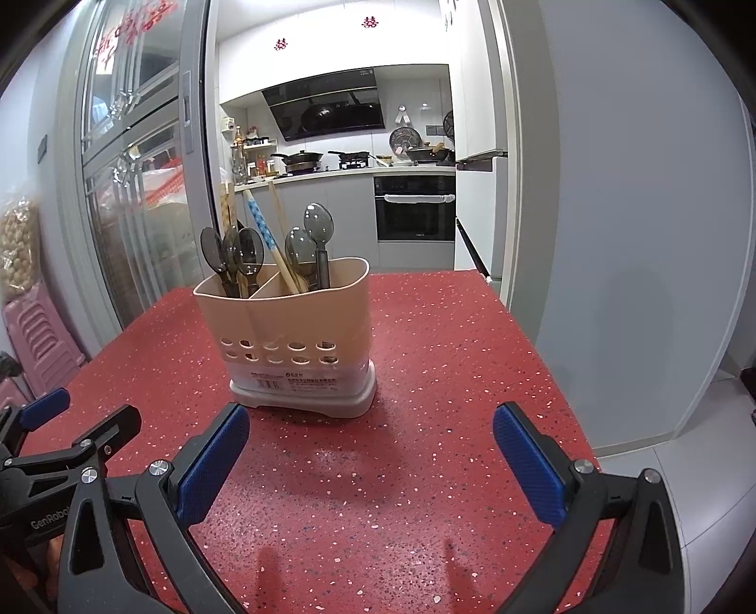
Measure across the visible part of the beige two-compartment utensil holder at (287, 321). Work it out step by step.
Actual span ≈ 13.6 cm
Opposite edges: (279, 270), (299, 409)
Span in pixels = √((299 - 279)² + (409 - 270)²) = 140 px
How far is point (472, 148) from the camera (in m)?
0.747
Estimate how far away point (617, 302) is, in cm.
42.3
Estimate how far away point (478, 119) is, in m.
0.581
